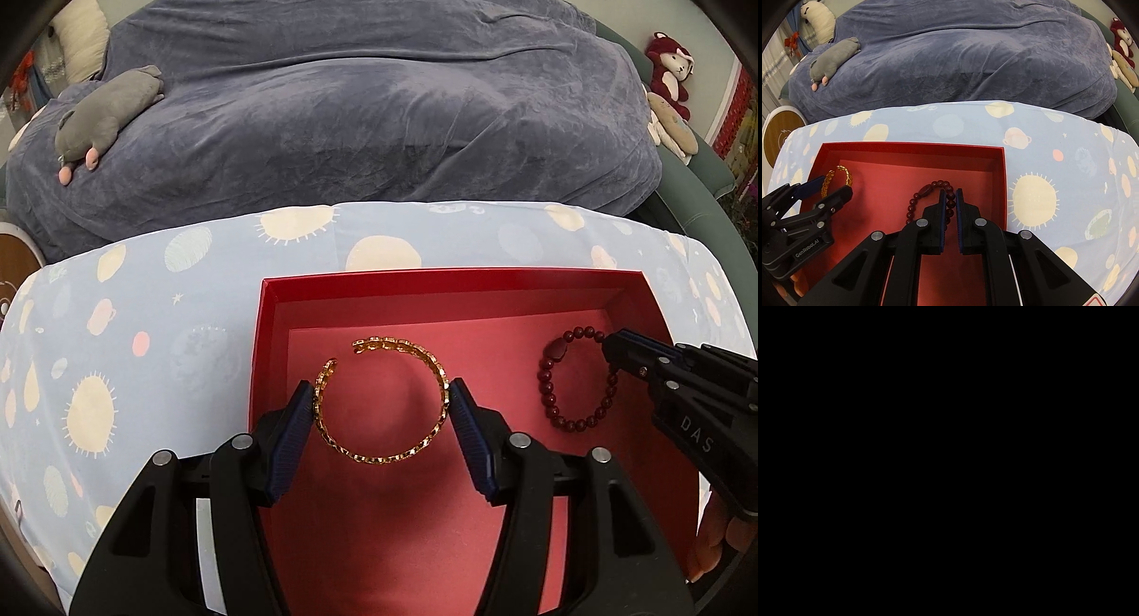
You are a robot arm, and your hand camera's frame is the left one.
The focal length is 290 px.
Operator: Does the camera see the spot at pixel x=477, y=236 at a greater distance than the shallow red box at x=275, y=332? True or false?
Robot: True
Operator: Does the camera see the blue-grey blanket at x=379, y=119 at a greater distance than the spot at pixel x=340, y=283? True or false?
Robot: True
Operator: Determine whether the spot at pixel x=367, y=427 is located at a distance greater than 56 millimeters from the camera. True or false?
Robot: True
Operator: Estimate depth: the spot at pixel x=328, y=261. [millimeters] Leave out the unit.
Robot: 192
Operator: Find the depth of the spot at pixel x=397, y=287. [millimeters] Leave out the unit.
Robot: 140
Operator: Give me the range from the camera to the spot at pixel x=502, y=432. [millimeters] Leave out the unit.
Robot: 77
